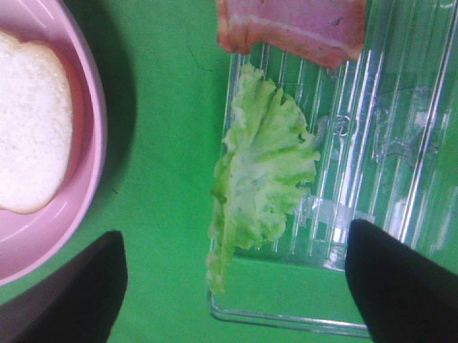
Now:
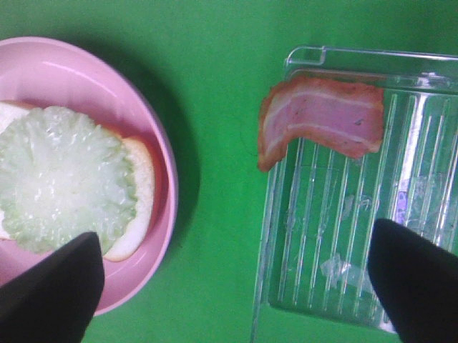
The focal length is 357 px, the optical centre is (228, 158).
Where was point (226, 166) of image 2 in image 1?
[170, 85]
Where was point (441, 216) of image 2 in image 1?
[425, 137]
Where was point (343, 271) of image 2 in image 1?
[313, 208]
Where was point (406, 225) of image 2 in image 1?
[386, 150]
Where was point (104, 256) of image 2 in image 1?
[9, 207]
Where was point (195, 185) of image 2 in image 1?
[131, 112]
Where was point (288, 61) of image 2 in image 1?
out of view
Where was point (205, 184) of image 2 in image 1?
[144, 111]
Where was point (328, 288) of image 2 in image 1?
[296, 228]
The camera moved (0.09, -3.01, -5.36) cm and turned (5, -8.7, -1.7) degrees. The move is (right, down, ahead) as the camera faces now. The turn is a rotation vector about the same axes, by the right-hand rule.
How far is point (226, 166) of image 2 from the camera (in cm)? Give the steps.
Match in image 1: (170, 85)
Lens distortion: small
With the camera's turn undone = (170, 85) rotated by (-5, 8.7, 1.7) degrees = (227, 117)
Disparity in y = 117 − 166 = -49 px
Pixels from centre = 117 − 158 = -41 px
Depth = (focal length × move down − pixels from centre × move ahead) / disparity = (357 × (-3.01) − (-41) × (-5.36)) / (-49) = (-1074.57 − 219.76) / (-49) = -1294.33 / (-49) = 26.4 cm
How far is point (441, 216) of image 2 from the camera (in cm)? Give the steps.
Match in image 1: (425, 137)
Lens distortion: small
With the camera's turn undone = (425, 137) rotated by (-5, 8.7, 1.7) degrees = (503, 175)
Disparity in x = 503 − 441 = 62 px
Pixels from centre = 503 − 228 = 275 px
Depth = (focal length × move right − pixels from centre × move ahead) / disparity = (357 × 0.09 − 275 × (-5.36)) / 62 = (32.13 − (-1474)) / 62 = 1506.13 / 62 = 24.3 cm
